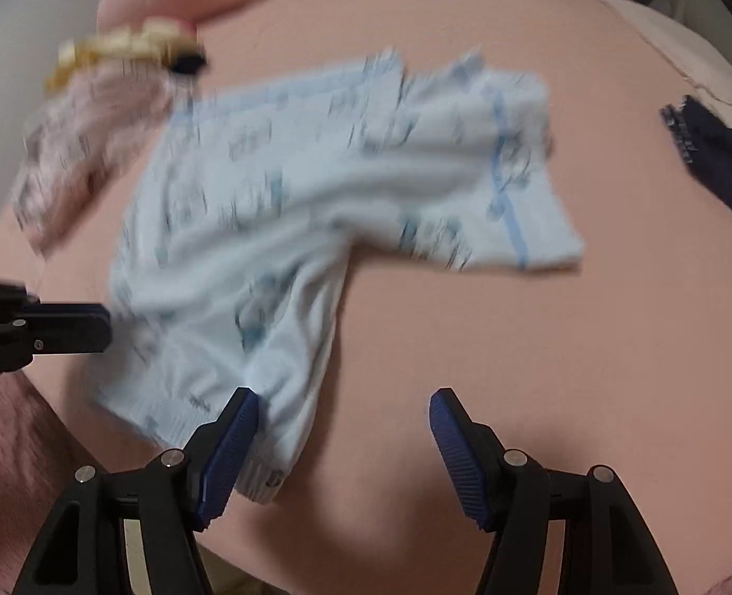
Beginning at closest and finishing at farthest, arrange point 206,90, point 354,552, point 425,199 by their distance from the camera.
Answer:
point 354,552 < point 425,199 < point 206,90

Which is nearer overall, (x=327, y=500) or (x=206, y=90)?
(x=327, y=500)

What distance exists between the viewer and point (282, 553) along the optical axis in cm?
10.2

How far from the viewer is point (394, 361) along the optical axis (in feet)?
0.421

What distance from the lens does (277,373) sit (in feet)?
0.383

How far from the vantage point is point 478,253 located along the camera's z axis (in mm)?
137

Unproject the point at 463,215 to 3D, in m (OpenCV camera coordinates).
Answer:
(0.046, -0.038, 0.144)

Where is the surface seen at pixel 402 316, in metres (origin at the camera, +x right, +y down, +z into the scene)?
(0.015, 0.008, 0.135)

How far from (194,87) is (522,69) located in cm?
32.7

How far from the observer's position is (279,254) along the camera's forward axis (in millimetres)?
136

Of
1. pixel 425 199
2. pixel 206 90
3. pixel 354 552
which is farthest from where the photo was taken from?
pixel 206 90

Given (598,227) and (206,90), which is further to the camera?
(206,90)

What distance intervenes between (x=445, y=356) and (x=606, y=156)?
17.3 centimetres

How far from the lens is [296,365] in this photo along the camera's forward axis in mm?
117

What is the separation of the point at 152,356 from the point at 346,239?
11.6cm

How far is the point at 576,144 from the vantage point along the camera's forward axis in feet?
0.520

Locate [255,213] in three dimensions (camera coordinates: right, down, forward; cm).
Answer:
(-5.2, -4.0, 14.3)

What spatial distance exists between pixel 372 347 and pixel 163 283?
0.372ft

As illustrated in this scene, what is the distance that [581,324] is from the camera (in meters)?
0.121

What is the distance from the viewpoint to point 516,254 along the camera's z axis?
133 millimetres

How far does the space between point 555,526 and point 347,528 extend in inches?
3.61

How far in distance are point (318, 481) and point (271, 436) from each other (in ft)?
0.091

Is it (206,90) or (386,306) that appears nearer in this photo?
(386,306)
